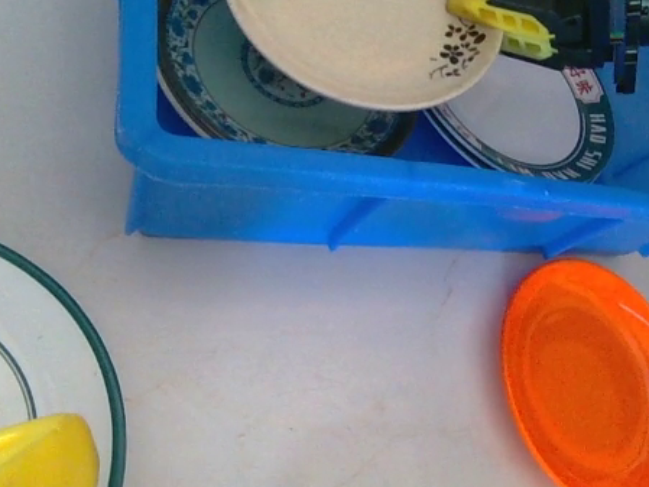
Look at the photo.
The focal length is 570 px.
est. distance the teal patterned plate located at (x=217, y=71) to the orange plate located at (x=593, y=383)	28.6 cm.
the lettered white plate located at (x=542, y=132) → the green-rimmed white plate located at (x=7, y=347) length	33.8 cm.
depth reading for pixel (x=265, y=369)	27.1 cm.
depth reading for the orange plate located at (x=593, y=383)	33.9 cm.
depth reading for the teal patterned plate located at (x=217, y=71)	30.0 cm.
